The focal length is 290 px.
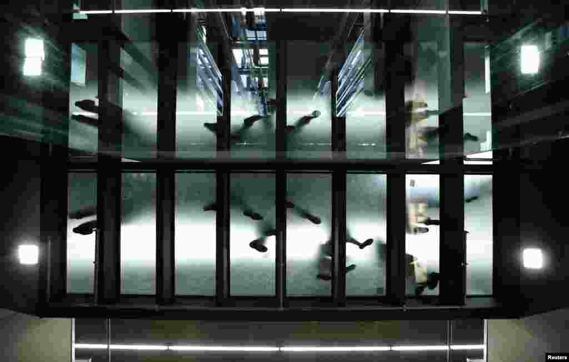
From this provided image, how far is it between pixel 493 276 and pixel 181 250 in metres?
3.75

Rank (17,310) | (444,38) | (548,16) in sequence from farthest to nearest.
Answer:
(17,310) > (444,38) > (548,16)

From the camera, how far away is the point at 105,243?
3.25m

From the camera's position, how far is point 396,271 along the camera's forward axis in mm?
3254

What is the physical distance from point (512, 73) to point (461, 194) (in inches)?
69.5

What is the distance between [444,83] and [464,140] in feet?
1.66

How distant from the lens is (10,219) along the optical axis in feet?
10.5

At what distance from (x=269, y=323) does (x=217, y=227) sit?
1.32 m

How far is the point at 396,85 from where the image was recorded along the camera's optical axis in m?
2.36

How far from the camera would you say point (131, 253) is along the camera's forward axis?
3342 mm

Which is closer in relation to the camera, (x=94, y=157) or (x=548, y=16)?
(x=548, y=16)

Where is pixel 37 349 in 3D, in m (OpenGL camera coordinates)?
(-2.84, -1.94, -3.29)

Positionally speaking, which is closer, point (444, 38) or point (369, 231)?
point (444, 38)

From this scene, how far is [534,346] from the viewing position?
3.27 metres

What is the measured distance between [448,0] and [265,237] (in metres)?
2.79

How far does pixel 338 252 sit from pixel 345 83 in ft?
5.82

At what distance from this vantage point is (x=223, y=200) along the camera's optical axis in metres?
3.22

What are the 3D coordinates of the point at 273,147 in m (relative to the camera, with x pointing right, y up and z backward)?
(-0.10, 0.31, -2.64)

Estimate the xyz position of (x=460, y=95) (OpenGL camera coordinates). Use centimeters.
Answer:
(127, 62, -206)

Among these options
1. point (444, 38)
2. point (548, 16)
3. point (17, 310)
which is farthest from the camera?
point (17, 310)

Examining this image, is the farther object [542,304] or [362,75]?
[542,304]

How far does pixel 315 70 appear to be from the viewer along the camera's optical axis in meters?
2.62

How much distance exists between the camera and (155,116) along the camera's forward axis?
2938mm
